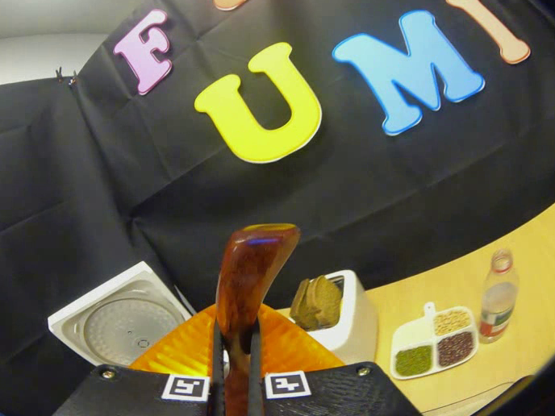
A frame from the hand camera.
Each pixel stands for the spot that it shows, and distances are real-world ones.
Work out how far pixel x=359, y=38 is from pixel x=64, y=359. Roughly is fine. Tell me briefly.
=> approx 152 centimeters
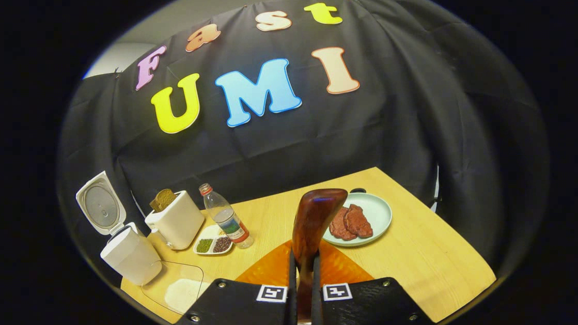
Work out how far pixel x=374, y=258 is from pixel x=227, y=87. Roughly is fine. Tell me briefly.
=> approx 88 centimeters
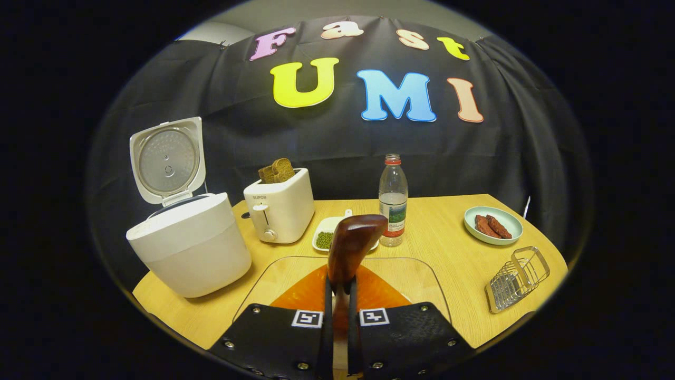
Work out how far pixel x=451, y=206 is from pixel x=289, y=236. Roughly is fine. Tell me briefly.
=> approx 55 centimeters
